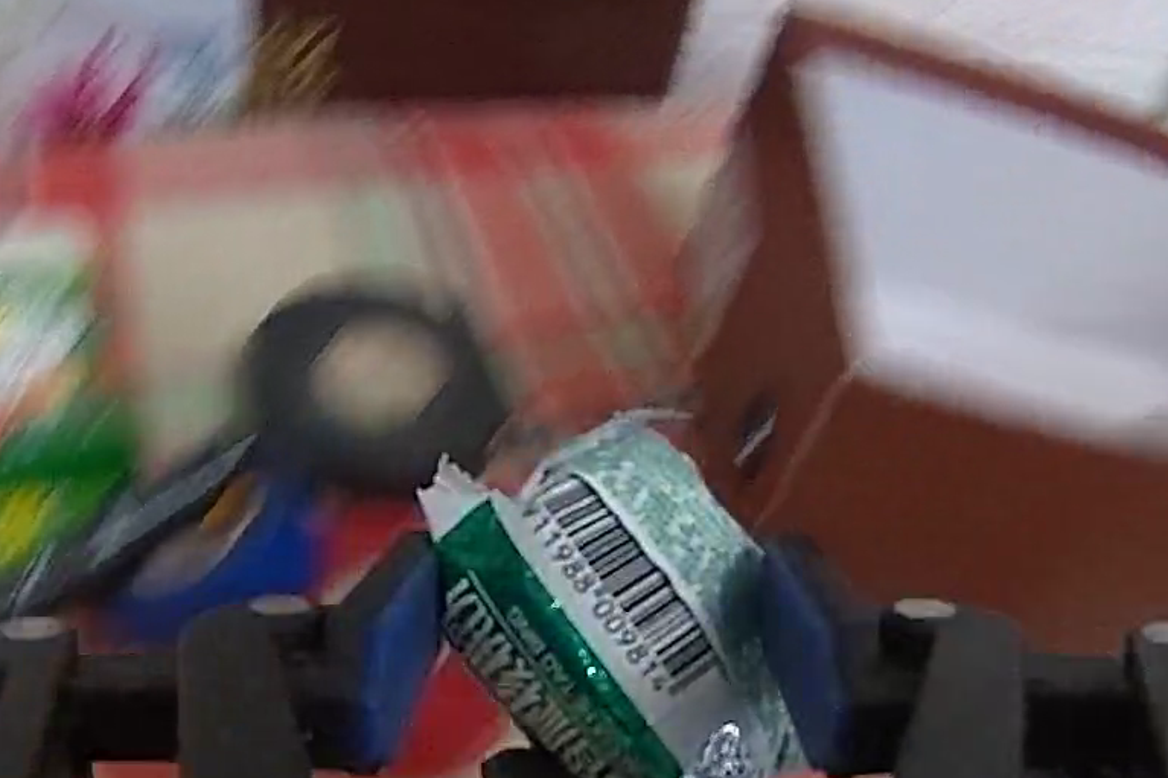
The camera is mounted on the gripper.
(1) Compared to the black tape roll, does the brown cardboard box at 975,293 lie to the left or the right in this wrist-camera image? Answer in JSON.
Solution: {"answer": "right"}
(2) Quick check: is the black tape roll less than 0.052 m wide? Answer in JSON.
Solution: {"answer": false}
